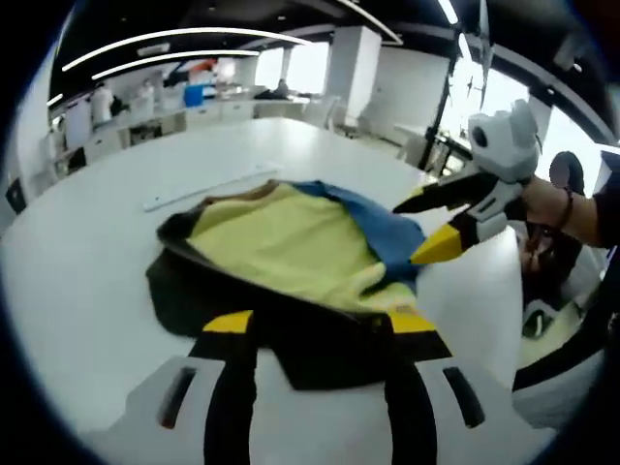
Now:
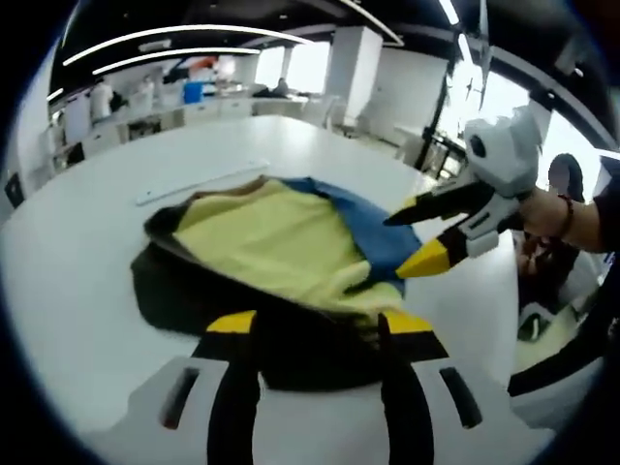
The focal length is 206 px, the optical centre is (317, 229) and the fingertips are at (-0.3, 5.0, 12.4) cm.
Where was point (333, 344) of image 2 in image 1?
[351, 343]
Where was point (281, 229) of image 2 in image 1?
[293, 233]
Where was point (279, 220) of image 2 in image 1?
[290, 224]
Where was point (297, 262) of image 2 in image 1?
[313, 266]
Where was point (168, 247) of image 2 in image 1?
[183, 253]
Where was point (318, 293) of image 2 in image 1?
[337, 295]
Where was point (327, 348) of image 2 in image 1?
[345, 348]
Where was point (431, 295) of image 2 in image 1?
[439, 295]
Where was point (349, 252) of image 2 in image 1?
[363, 255]
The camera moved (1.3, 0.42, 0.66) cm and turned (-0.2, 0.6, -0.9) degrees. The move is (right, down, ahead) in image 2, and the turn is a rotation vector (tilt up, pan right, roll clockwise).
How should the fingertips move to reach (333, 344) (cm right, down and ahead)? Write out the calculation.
Same point in image 1: (351, 343)
Lens distortion: too large to triangulate
Depth by eye ≈ 15.3 cm
Right of the camera ≈ 1.3 cm
Down from the camera ≈ 9.6 cm
Offset = (right, down, depth) − fingertips = (1.3, 9.6, 15.3) − (-0.3, 5.0, 12.4) = (1.6, 4.6, 2.9) cm
Between the fingers? no
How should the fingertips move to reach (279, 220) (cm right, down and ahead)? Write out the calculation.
Same point in image 1: (290, 224)
Lens distortion: small
Corrected for the turn = (290, 224) rotated by (0.2, -0.6, 0.9) degrees = (288, 223)
Disparity in x = 288 − 279 = 9 px, too small to triangulate
Depth by eye ≈ 27.4 cm
Right of the camera = (x − centre x) × depth ÷ focal length = (279 − 317) × 27.4 ÷ 206 = -5.1 cm
Down from the camera = (y − centre y) × depth ÷ focal length = (220 − 229) × 27.4 ÷ 206 = -1.2 cm
Offset = (right, down, depth) − fingertips = (-5.1, -1.2, 27.4) − (-0.3, 5.0, 12.4) = (-4.8, -6.2, 15.0) cm
Between the fingers? no
